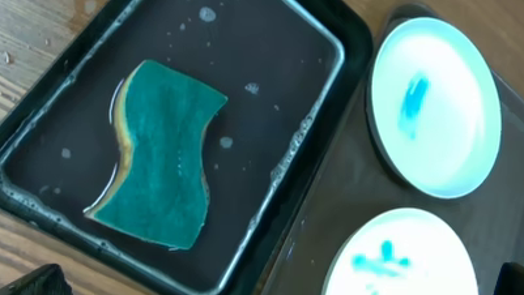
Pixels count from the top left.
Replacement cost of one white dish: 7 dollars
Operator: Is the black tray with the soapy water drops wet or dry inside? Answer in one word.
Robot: Wet
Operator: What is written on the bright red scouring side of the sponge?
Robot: The scouring side of the sponge is green, not red, and no writing can be seen on it.
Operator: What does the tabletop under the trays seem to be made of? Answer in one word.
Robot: Wood
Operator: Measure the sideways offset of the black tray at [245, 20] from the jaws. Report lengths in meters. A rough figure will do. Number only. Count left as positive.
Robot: 0.03
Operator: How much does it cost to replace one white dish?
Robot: 7 dollars
